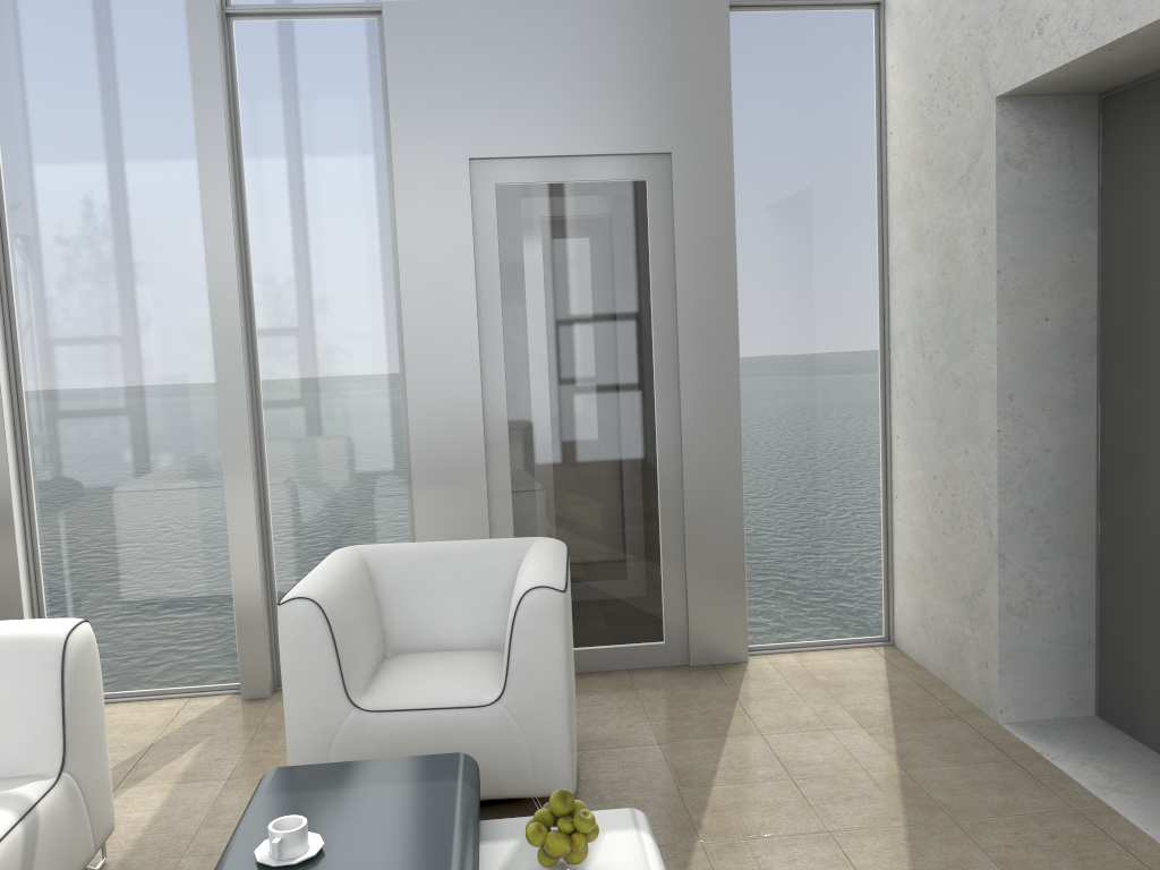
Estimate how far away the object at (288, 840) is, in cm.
199.6
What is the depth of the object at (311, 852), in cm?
200.4
